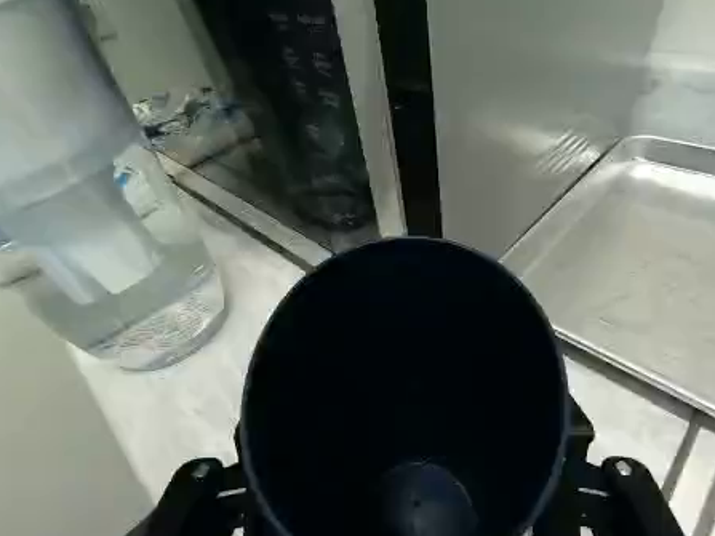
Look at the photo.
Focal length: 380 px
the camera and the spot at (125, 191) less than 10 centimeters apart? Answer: no
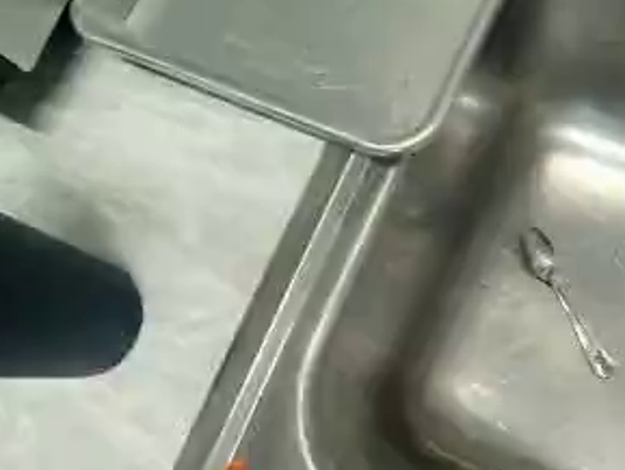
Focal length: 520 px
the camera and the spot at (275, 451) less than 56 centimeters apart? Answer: yes
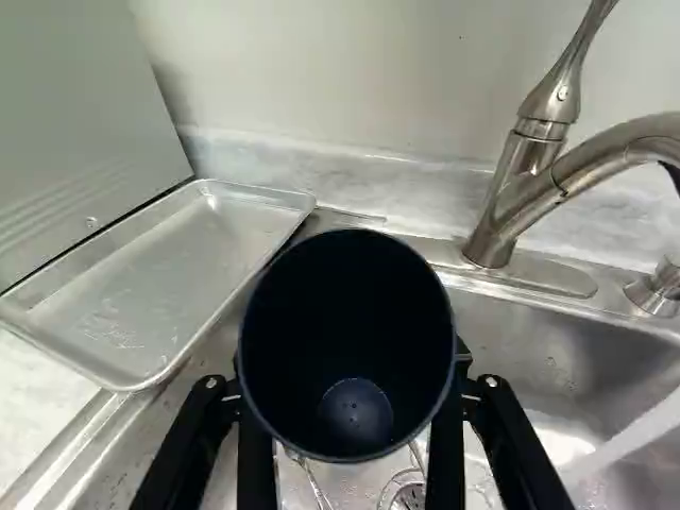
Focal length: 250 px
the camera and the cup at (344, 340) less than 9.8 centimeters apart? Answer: no
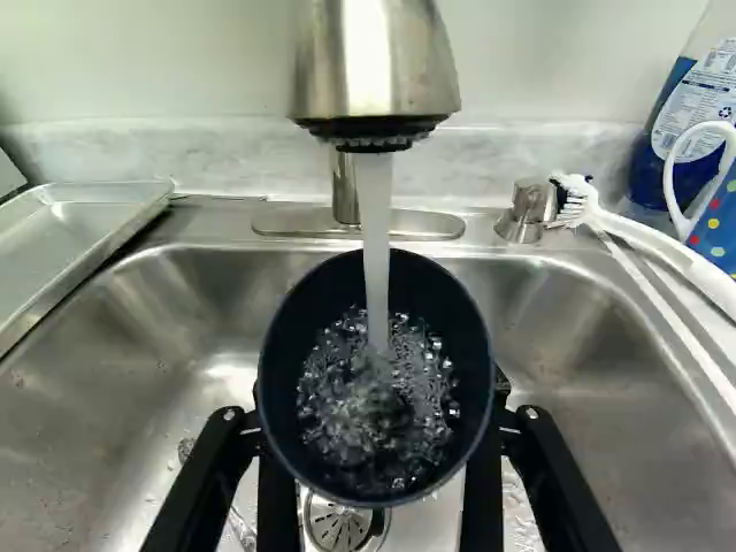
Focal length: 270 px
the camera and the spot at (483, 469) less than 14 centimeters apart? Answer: yes
